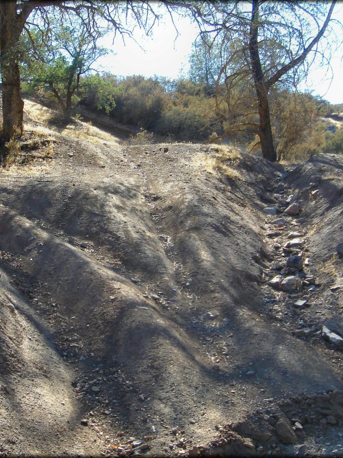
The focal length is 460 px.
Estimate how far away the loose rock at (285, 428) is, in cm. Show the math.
Opposite edges: (279, 415), (292, 444)
True size ≈ 27.3 cm
Apparent size = √((292 - 279)² + (444 - 415)²) = 32 px
Distance = focal length × true size / apparent size = 460 × 27.3 / 32 = 392.4 cm
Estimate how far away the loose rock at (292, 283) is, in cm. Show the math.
Opposite edges: (280, 285), (302, 284)
True size ≈ 29.4 cm
Apparent size = √((302 - 280)² + (285 - 284)²) = 22 px
Distance = focal length × true size / apparent size = 460 × 29.4 / 22 = 614.7 cm
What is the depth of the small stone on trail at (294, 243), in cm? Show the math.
Opposite edges: (285, 243), (304, 242)
True size ≈ 29.6 cm
Apparent size = √((304 - 285)² + (243 - 242)²) = 19 px
Distance = focal length × true size / apparent size = 460 × 29.6 / 19 = 716.6 cm
